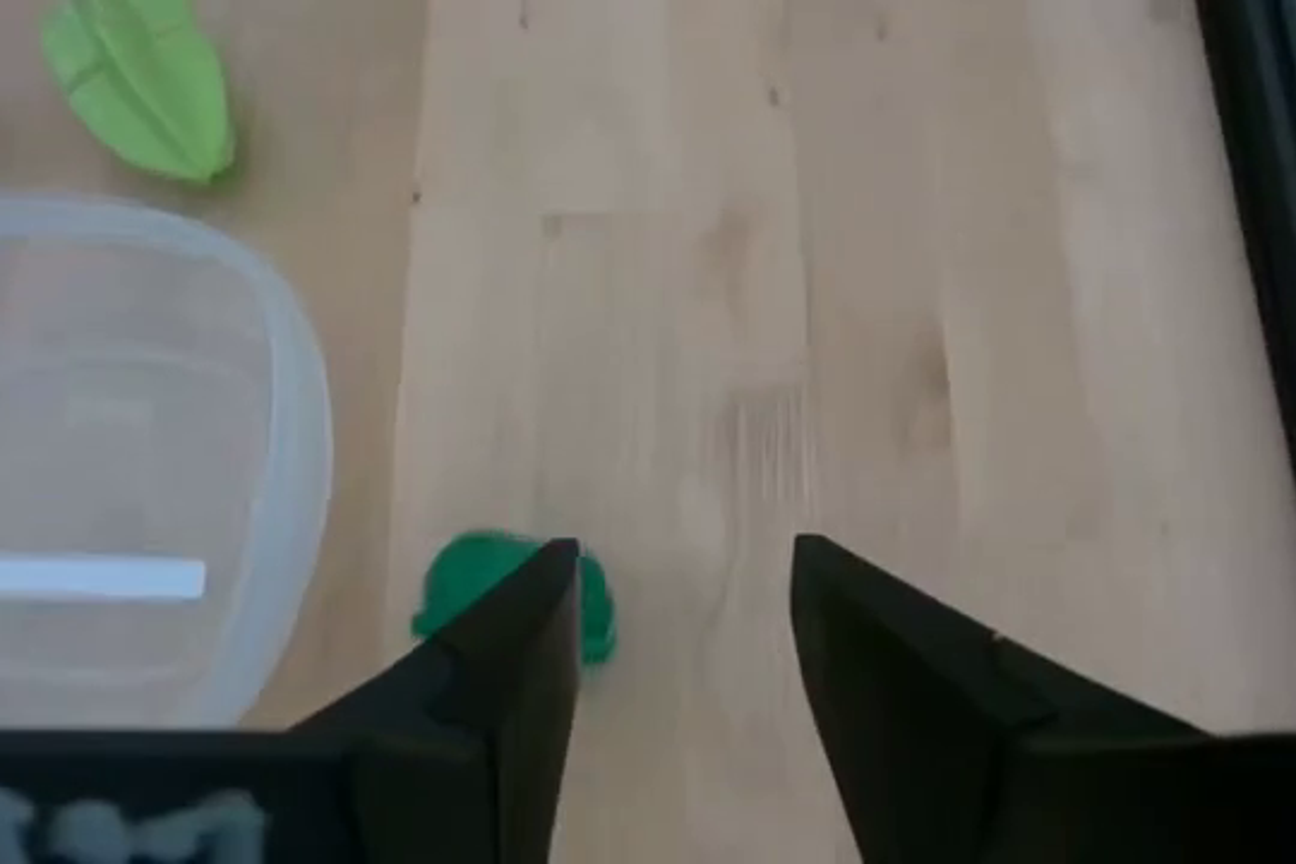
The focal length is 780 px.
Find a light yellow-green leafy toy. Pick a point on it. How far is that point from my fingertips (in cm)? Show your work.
Where the fingertips would meet: pixel (682, 568), depth ~ 10.9 cm
Light yellow-green leafy toy: pixel (133, 56), depth ~ 26.3 cm
Ahead = object depth - fingertip depth = 26.3 - 10.9 = 15.4 cm
Right of the fingertips ~ -17.3 cm
Down from the fingertips ~ -14.9 cm
Total distance = sqrt(ahead**2 + right**2 + down**2) = sqrt(15.4**2 + (-17.3)**2 + (-14.9)**2) = 27.5 cm
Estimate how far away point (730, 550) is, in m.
0.268
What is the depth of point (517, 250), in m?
0.294
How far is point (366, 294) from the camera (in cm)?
28.6
